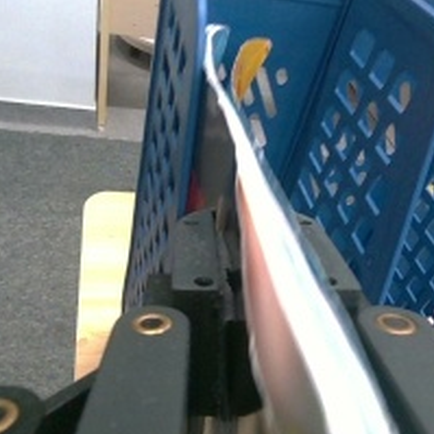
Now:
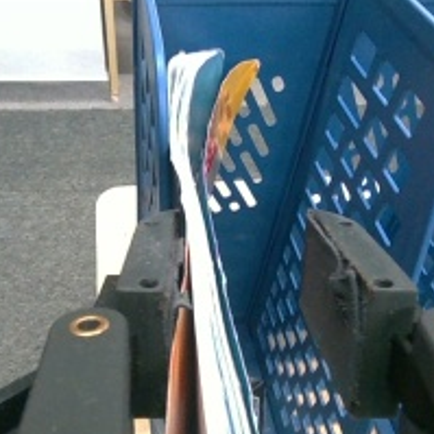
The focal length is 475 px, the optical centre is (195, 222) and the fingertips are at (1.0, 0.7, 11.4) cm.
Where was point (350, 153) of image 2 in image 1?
[345, 136]
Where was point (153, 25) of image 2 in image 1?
out of view
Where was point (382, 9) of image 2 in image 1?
[382, 5]
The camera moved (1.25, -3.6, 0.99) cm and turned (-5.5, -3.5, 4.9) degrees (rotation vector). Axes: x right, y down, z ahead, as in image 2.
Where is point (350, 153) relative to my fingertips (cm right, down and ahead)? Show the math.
Match in image 1: (345, 136)
Lens distortion: small
Without the rotation = (345, 136) rotated by (5.5, 3.5, -4.9) degrees = (371, 71)
Disparity in y = 71 - 153 = -82 px
Pixels from centre = 71 - 222 = -151 px
Depth = (focal length · move down - pixels from centre · move ahead) / disparity = (475 · (-3.6) - (-151) · 0.99) / (-82) = (-1710 - (-149.49)) / (-82) = -1560.51 / (-82) = 19.0 cm
Right of the camera = (x - centre x) · depth / focal length = (350 - 195) · 19.0 / 475 = 6.2 cm
Down from the camera = (y - centre y) · depth / focal length = (153 - 222) · 19.0 / 475 = -2.8 cm
Offset = (right, down, depth) - fingertips = (6.2, -2.8, 19.0) - (1.0, 0.7, 11.4) = (5.2, -3.5, 7.6) cm
Is that point where the fingertips would close? no
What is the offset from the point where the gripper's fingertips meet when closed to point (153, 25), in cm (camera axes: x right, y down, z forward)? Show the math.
Match in image 1: out of view, so can't triangulate
Depth by eye ≈ 12.4 cm
Right of the camera = (x - centre x) · depth / focal length = (153 - 195) · 12.4 / 475 = -1.1 cm
Down from the camera = (y - centre y) · depth / focal length = (25 - 222) · 12.4 / 475 = -5.1 cm
Offset = (right, down, depth) - fingertips = (-1.1, -5.1, 12.4) - (1.0, 0.7, 11.4) = (-2.1, -5.8, 1.0) cm
Is that point where the fingertips would close? no
